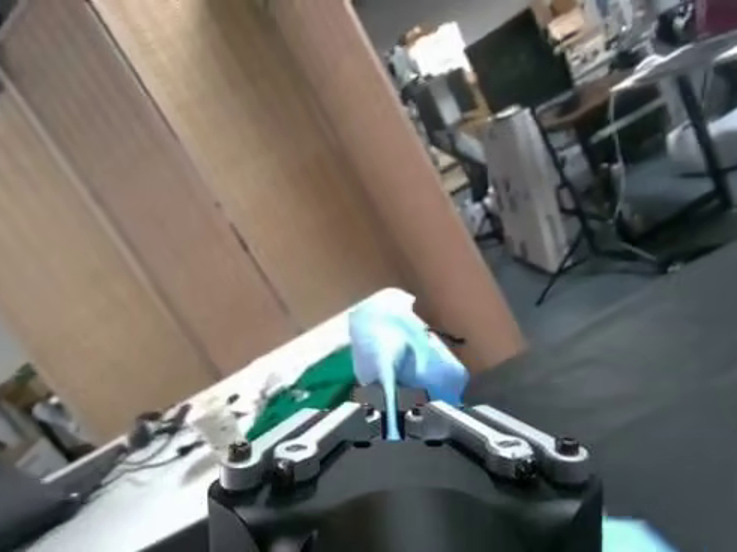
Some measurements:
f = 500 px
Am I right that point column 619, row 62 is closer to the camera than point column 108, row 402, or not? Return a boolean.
false
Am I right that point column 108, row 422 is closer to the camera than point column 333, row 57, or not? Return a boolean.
false
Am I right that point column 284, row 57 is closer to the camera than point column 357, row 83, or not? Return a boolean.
false
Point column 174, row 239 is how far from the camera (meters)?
1.8 m
